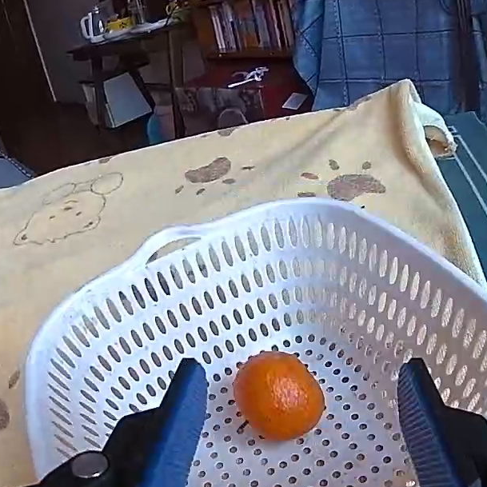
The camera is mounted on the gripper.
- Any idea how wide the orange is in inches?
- Around 1.4 inches
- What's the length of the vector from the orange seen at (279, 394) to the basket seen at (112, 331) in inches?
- Around 3.3 inches
